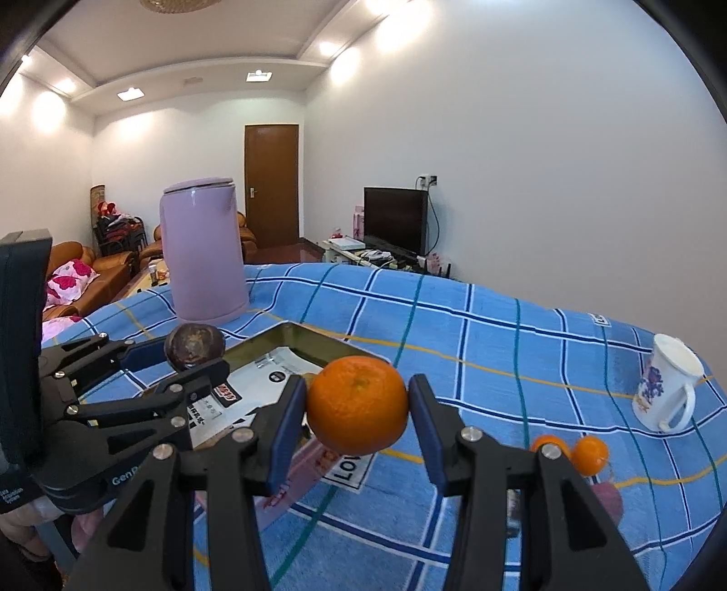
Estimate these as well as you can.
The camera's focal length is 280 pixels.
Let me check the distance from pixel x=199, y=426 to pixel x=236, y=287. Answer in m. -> They're about 0.260 m apart.
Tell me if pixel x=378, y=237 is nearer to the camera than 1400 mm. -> no
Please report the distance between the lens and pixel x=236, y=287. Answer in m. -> Around 0.426 m.
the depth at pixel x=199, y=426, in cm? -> It's about 21.7 cm away.
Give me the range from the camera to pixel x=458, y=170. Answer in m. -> Maybe 1.504 m.
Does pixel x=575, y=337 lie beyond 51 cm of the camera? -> no
